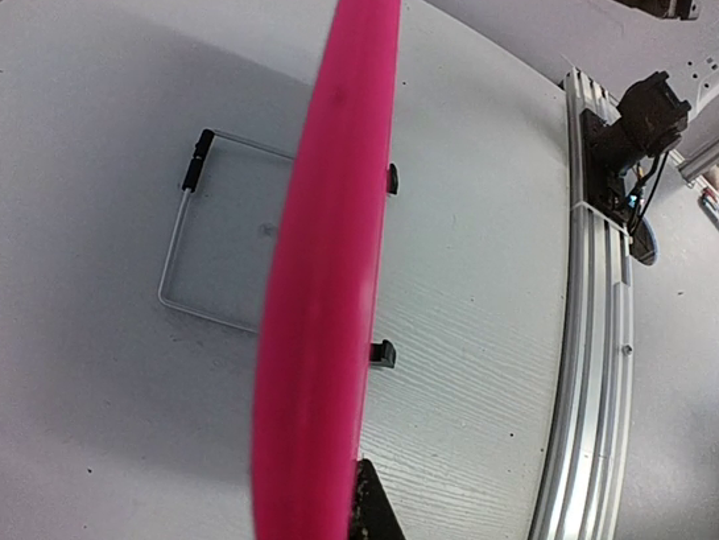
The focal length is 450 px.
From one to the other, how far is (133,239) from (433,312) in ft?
0.786

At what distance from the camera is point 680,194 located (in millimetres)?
652

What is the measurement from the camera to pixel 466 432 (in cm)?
33.3

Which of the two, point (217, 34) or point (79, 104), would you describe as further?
point (217, 34)

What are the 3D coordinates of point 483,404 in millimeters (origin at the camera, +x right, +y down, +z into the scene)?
(102, 110, 348)

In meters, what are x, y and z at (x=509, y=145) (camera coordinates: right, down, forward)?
(0.182, -0.147, 0.506)

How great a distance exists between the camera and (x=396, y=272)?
0.368 metres

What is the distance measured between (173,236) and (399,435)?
0.713 feet

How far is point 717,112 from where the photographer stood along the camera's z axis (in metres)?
0.585

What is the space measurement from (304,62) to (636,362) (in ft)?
1.593

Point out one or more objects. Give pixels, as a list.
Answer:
- wire stand [194,163]

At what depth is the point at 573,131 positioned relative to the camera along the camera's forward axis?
22.71 inches

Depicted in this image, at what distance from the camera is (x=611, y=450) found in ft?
1.205

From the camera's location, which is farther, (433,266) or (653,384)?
(653,384)

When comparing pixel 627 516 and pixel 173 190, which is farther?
pixel 627 516

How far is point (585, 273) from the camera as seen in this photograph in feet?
1.477

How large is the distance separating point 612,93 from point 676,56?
0.138 metres

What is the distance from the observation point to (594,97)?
0.638 m
